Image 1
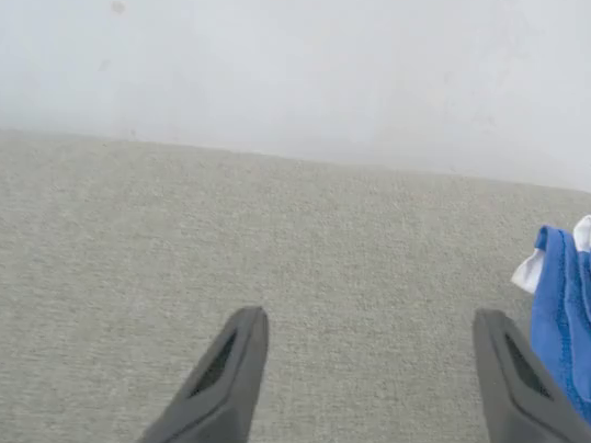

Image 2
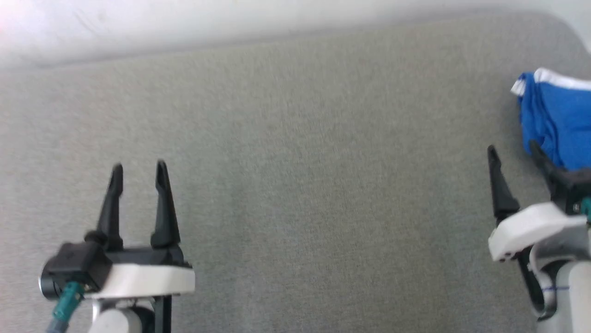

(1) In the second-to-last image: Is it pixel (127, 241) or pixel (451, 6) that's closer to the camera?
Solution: pixel (127, 241)
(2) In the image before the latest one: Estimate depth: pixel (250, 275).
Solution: about 10.9 inches
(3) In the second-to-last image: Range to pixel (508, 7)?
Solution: about 16.5 inches
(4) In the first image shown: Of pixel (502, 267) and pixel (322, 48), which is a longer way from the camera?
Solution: pixel (322, 48)
